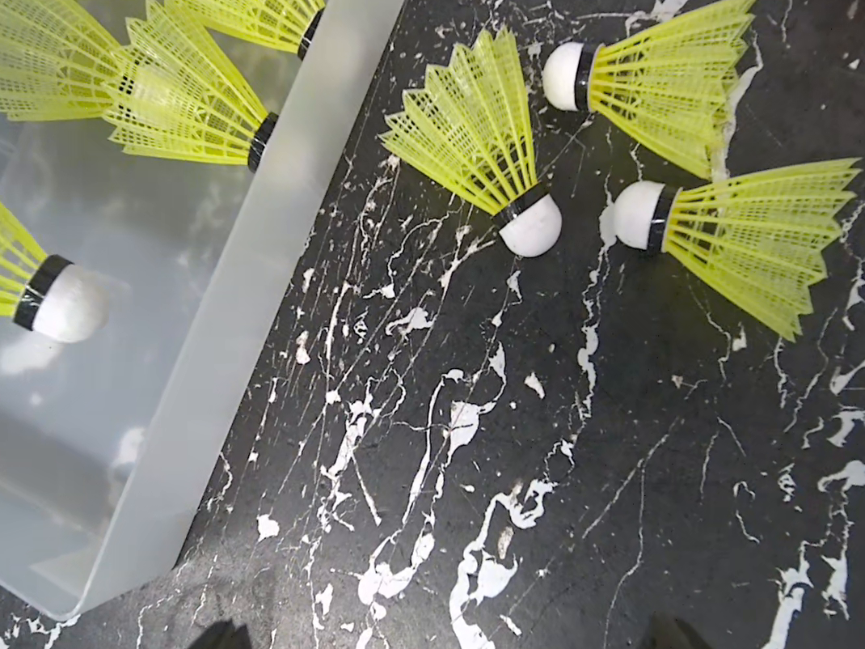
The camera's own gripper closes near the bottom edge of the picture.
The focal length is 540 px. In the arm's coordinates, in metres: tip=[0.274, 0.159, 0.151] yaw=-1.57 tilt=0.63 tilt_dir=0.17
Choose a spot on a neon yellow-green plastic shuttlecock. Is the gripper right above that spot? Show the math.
Neon yellow-green plastic shuttlecock: pixel (748, 227)
Where the gripper would land: (493, 518)
Offset right in the image: about 0.094 m
Offset up in the image: about 0.101 m
Image right, in the arm's axes = (cos(yaw), sin(yaw)) = (cos(-1.57), sin(-1.57)) = (0.001, -1.000)
Image up, in the arm's axes = (-sin(yaw), cos(yaw)) = (1.000, 0.001)
Move = offset right * image right + offset up * image up = 0.094 * (0.001, -1.000) + 0.101 * (1.000, 0.001) = (0.101, -0.094) m
New position = tip + move = (0.274, 0.159) + (0.101, -0.094) = (0.375, 0.065) m
Distance to move = sqrt(0.101^2 + (-0.094)^2) = 0.138 m
Lined up (within 0.02 m)? 0.138 >= 0.02, so no
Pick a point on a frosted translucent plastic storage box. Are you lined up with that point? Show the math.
Frosted translucent plastic storage box: pixel (37, 450)
Where the gripper would land: (493, 518)
Offset right in the image: about -0.220 m
Offset up in the image: about 0.024 m
Image right, in the arm's axes = (cos(yaw), sin(yaw)) = (cos(-1.57), sin(-1.57)) = (0.001, -1.000)
Image up, in the arm's axes = (-sin(yaw), cos(yaw)) = (1.000, 0.001)
Move = offset right * image right + offset up * image up = -0.220 * (0.001, -1.000) + 0.024 * (1.000, 0.001) = (0.024, 0.220) m
New position = tip + move = (0.274, 0.159) + (0.024, 0.220) = (0.298, 0.379) m
Distance to move = sqrt(0.024^2 + 0.220^2) = 0.221 m
Lined up (within 0.02 m)? 0.221 >= 0.02, so no
